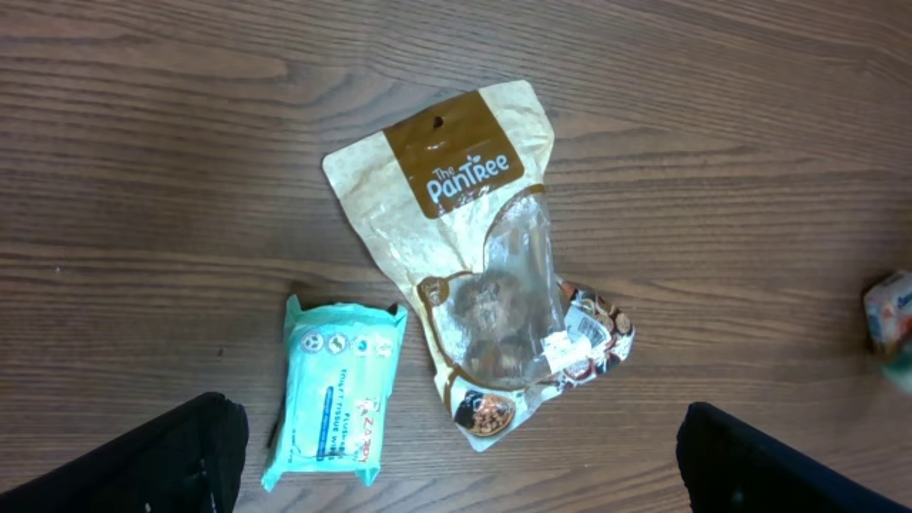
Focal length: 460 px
<question>Any tan PanTree snack bag in view?</question>
<answer>yes</answer>
<question>Is the teal wipes pack @ x=335, y=385 right of the gripper or left of it?</question>
<answer>left</answer>
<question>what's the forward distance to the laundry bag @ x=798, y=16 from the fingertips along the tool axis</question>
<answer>not visible</answer>
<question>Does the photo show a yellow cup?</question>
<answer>no</answer>
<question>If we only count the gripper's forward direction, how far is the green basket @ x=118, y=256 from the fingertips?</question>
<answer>not in frame</answer>
<question>Point to a small snack pouch.</question>
<answer>x=577, y=342</answer>
